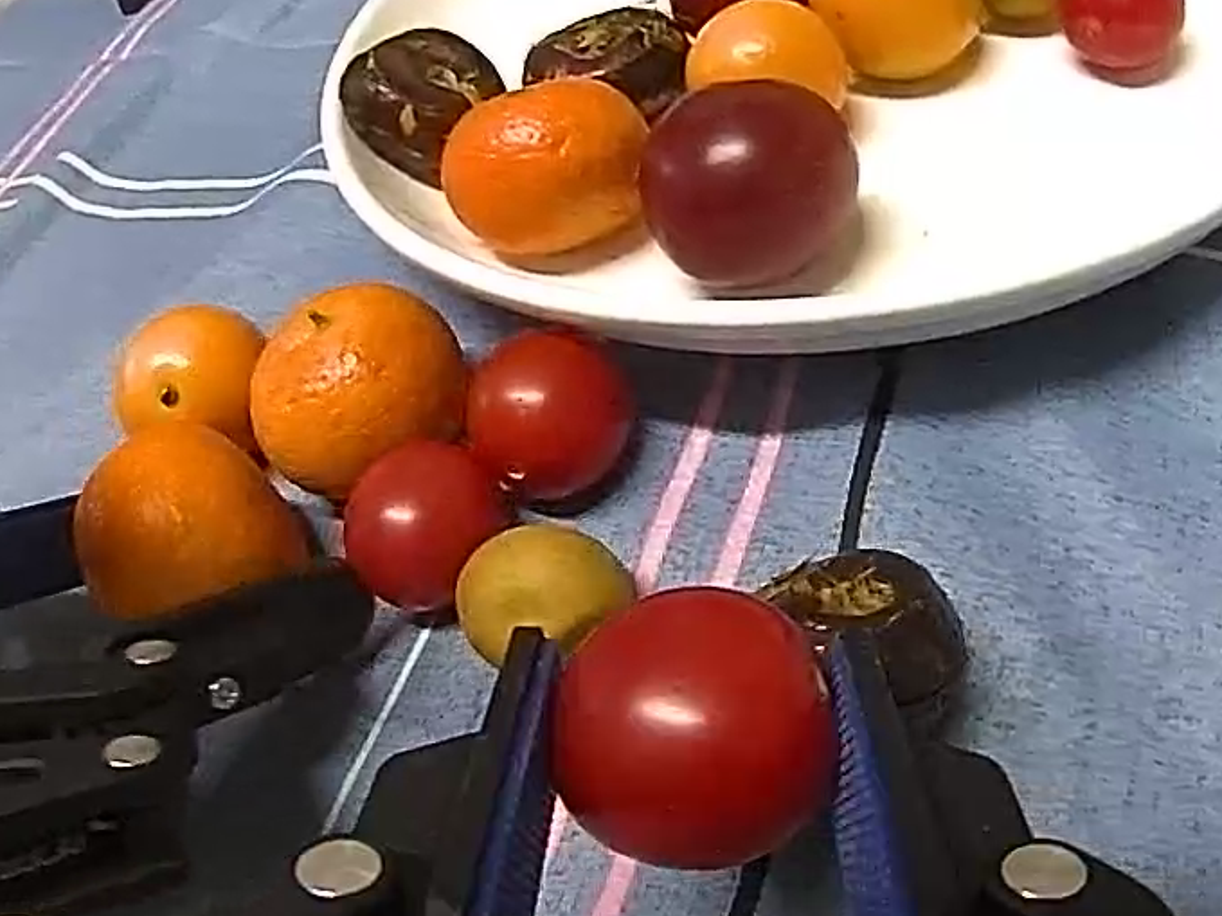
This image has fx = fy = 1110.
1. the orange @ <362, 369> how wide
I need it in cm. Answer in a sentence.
Side to side, the width of the orange @ <362, 369> is about 4.2 centimeters.
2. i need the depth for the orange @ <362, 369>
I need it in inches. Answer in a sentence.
Along the camera's viewing axis, the orange @ <362, 369> is 7.7 inches out.
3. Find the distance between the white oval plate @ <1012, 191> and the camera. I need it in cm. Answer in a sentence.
The white oval plate @ <1012, 191> sits 22.4 centimeters from the camera.
